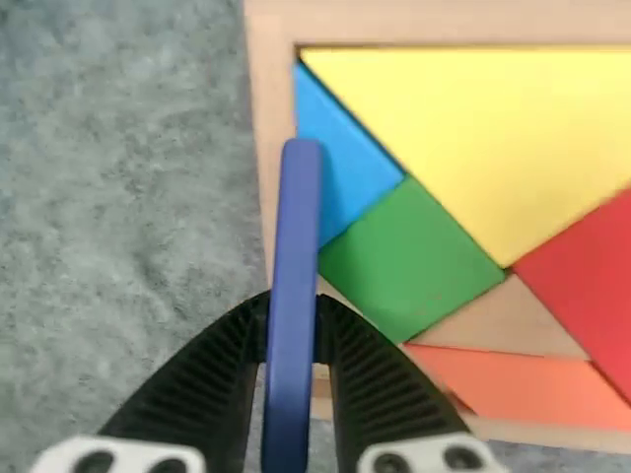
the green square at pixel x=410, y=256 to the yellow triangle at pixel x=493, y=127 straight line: 3.7 cm.
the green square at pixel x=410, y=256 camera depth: 11.6 cm.
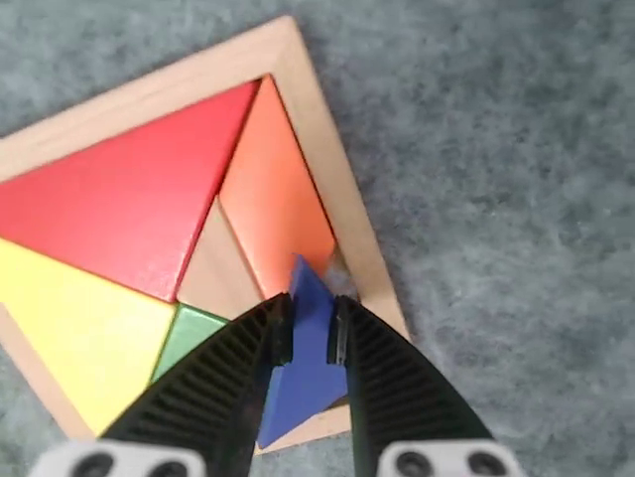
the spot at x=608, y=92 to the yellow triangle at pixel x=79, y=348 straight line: 16.5 cm.
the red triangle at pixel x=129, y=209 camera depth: 12.1 cm.
